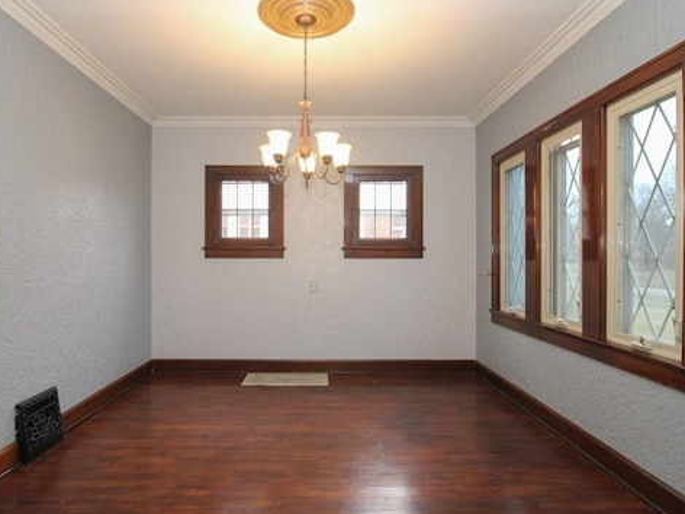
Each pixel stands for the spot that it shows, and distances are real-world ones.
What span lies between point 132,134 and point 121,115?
270 millimetres

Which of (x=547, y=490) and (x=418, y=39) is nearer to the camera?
(x=547, y=490)

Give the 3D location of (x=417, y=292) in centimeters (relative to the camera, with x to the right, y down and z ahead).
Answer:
(79, 39, 465)

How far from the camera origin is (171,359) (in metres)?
4.47

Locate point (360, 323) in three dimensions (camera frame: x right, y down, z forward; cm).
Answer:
(18, 71, 462)

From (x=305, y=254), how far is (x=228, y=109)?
1.65 meters

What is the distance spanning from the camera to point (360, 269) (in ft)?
15.2

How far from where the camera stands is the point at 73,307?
2.96m

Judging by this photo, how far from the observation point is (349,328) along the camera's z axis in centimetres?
461

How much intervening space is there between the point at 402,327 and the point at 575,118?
100.0 inches

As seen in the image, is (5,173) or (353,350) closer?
(5,173)

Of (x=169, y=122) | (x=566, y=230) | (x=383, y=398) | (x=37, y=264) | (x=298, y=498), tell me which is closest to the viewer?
(x=298, y=498)

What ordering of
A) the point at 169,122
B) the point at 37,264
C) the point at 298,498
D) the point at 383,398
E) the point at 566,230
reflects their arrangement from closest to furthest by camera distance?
the point at 298,498 → the point at 37,264 → the point at 566,230 → the point at 383,398 → the point at 169,122

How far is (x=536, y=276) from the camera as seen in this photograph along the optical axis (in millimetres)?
3388

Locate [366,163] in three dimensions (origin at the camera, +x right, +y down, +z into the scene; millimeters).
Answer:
(243, -993, 4657)

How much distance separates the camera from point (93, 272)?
3.25 meters

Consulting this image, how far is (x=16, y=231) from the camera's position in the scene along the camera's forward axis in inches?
94.0

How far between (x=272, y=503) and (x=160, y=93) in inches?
136

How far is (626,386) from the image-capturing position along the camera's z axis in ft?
7.83

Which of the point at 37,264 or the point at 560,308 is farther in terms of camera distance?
the point at 560,308

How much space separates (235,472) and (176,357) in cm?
244

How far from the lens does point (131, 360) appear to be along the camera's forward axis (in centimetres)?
395

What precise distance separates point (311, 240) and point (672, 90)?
3137 mm
